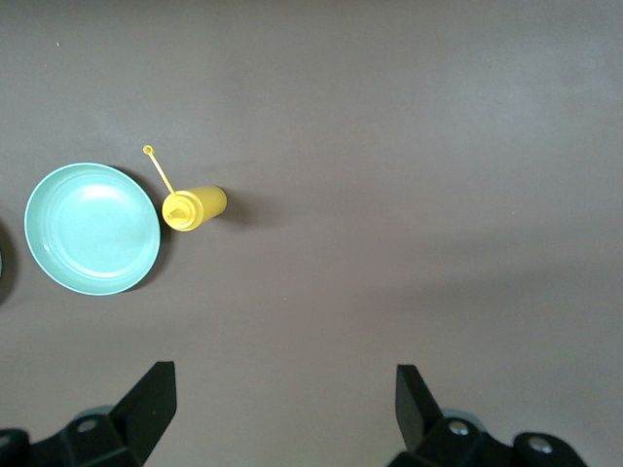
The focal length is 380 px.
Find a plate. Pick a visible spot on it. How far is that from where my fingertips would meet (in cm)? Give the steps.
Where the fingertips would meet: at (289, 372), depth ≈ 16.4 cm
Plate: at (91, 226), depth ≈ 57.1 cm
Forward = object depth - fingertip depth = 57.1 - 16.4 = 40.7 cm
Right of the fingertips ≈ -32.8 cm
Down from the fingertips ≈ -7.3 cm
Total distance = √(forward² + right² + down²) = √(40.7² + (-32.8)² + (-7.3)²) = 52.8 cm
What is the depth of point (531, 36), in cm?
53.9
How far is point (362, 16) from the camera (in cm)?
53.2
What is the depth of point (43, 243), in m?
0.56
